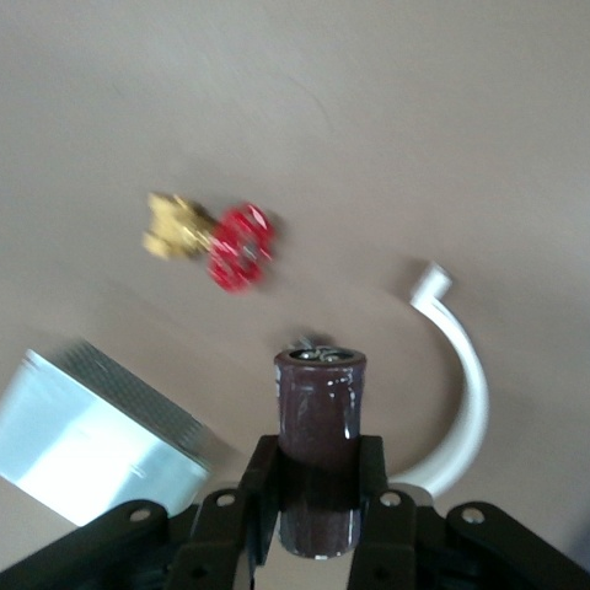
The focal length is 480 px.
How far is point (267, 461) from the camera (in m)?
0.142
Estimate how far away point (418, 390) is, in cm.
32.0
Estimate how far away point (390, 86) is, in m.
0.274
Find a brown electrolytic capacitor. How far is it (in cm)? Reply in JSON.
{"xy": [318, 380], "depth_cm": 14.0}
